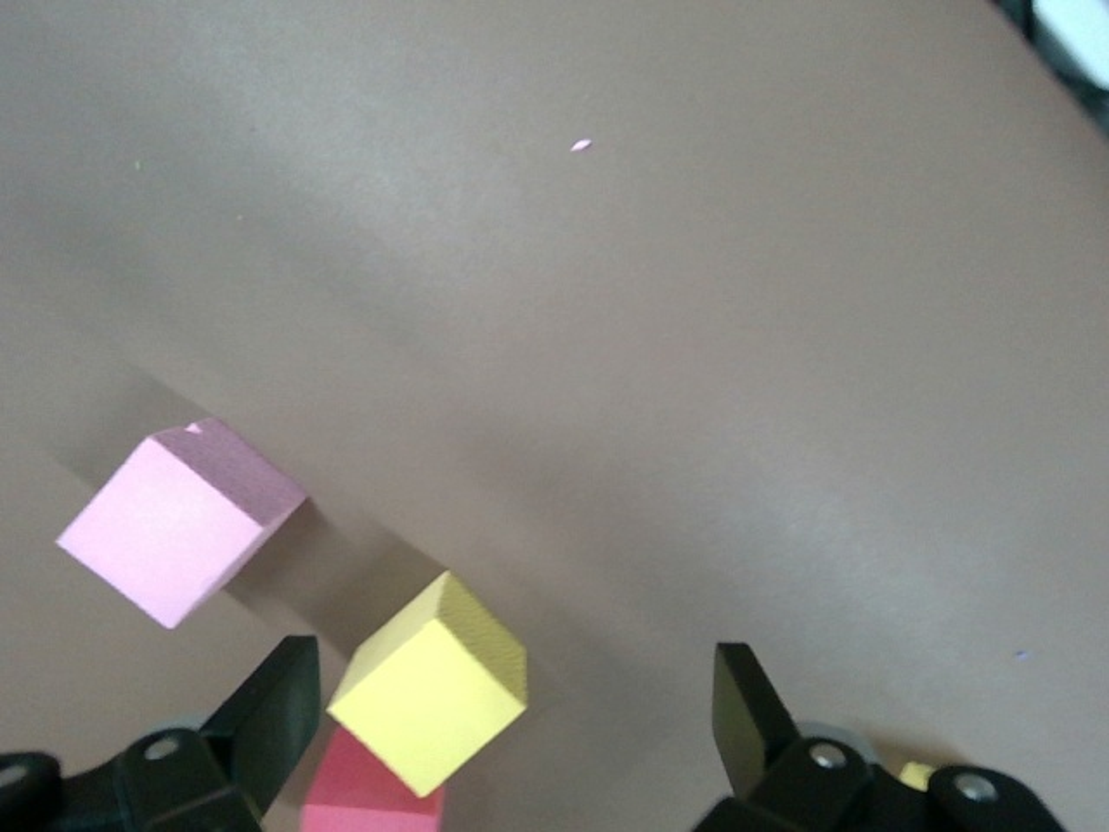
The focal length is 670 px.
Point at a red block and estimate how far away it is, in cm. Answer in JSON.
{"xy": [368, 794], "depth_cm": 31.0}
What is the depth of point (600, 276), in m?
0.328
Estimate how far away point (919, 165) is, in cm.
32.6
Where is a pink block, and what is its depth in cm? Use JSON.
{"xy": [177, 522], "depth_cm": 27.8}
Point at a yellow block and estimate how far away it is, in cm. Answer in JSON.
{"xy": [428, 683], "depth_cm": 29.3}
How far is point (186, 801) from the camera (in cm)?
8.7
